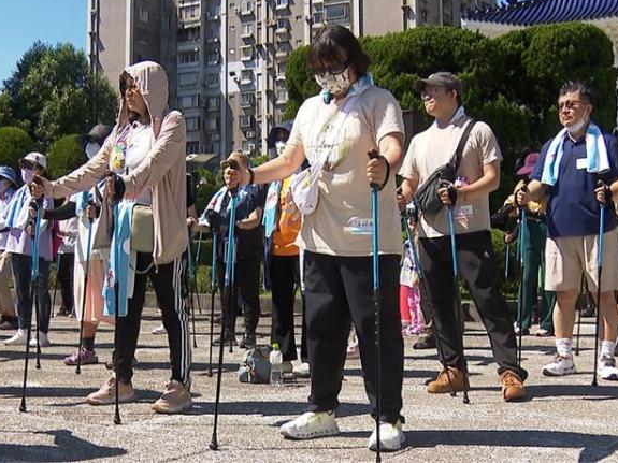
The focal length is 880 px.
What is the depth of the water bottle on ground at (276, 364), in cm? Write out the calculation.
Endpoints: (275, 346), (276, 386)
True size ≈ 30.5 cm
Apparent size = √((276 - 275)² + (386 - 346)²) = 40 px
Depth = focal length × true size / apparent size = 880 × 30.5 / 40 = 671.0 cm
